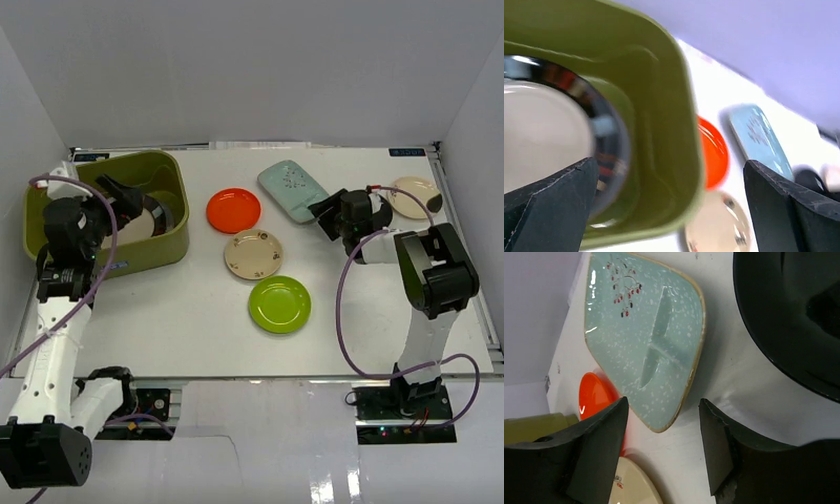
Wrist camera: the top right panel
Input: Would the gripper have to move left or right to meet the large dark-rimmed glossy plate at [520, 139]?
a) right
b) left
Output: b
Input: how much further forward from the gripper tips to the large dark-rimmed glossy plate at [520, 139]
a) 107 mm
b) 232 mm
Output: a
